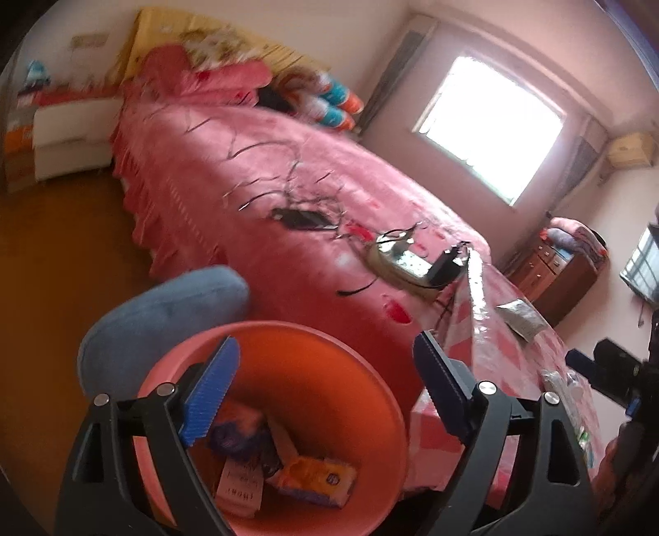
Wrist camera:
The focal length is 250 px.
Question: Looking at this photo, what's the depth of the point at x=208, y=78?
Answer: approximately 86.2cm

Question: Looking at this photo, what's the depth of the point at x=322, y=91?
Answer: approximately 153.0cm

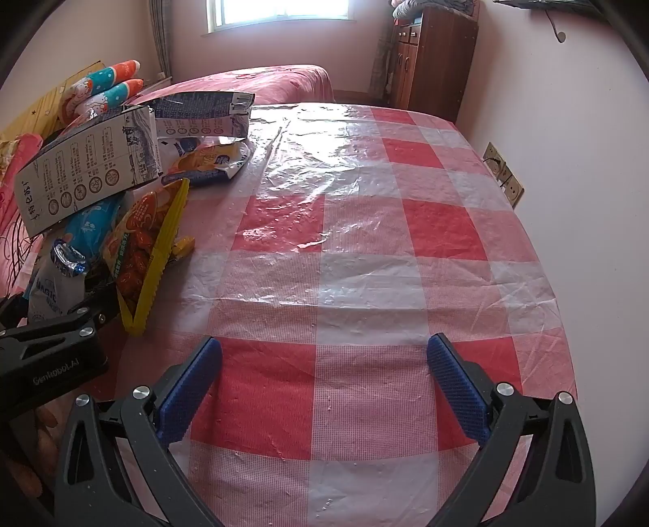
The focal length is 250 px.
Question: Looking at this photo, what's the depth of the point at x=159, y=359?
Answer: approximately 10.5cm

Question: Looking at this photo, what's the depth of the point at x=441, y=124?
Answer: approximately 28.5cm

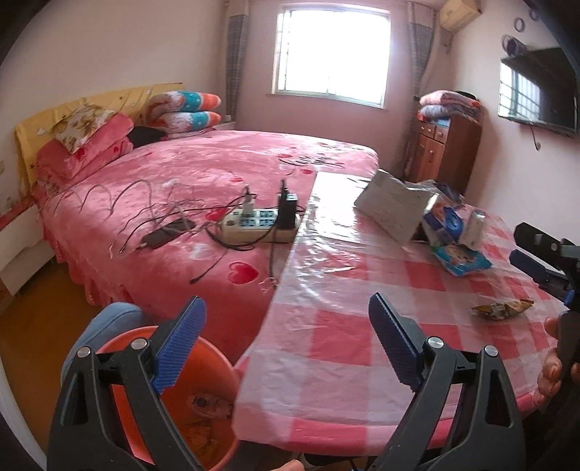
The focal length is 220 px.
Question: Looking at this photo, what's the depth of the point at x=384, y=150?
Answer: approximately 235.9cm

Question: Looking at this photo, what's the depth of the point at x=407, y=79?
Answer: approximately 177.6cm

